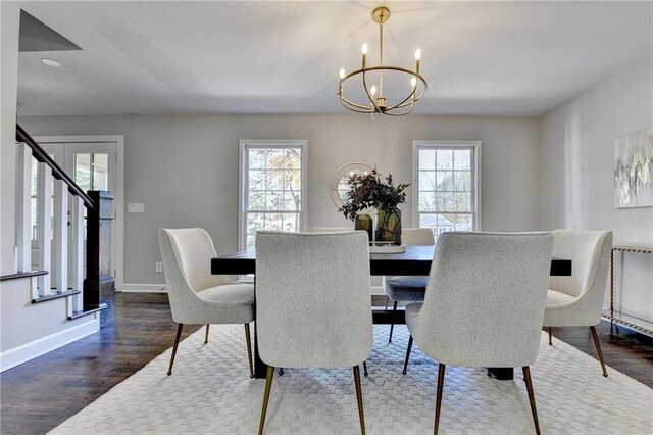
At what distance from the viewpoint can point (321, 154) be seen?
14.4ft

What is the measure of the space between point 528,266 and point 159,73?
11.2ft

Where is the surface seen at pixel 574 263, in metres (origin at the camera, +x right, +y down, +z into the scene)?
(1.55, 0.29, 2.06)

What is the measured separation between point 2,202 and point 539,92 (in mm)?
4693

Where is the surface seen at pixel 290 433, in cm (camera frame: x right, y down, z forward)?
(-16, 93, 143)

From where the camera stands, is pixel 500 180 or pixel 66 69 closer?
pixel 66 69

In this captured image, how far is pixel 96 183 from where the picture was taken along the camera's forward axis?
443 centimetres

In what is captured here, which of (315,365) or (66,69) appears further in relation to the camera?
(66,69)

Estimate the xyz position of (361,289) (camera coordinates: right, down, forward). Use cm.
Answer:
(14, 29, 133)

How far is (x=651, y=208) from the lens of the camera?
2.70m

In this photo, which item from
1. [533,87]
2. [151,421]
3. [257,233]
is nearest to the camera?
[257,233]

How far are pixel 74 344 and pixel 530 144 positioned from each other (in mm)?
5324

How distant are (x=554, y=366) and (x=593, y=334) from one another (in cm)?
31

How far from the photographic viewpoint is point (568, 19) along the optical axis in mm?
2266

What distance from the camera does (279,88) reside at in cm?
348

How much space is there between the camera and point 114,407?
5.32 feet

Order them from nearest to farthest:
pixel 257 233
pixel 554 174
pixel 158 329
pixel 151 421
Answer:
1. pixel 257 233
2. pixel 151 421
3. pixel 158 329
4. pixel 554 174

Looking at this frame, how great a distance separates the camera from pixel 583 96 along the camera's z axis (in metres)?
3.52

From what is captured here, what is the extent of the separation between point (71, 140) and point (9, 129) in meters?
2.83

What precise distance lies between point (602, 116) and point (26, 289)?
506cm

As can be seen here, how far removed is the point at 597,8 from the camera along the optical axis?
214 cm

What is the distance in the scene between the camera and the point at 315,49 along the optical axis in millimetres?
2676

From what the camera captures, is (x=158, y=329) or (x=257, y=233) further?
(x=158, y=329)
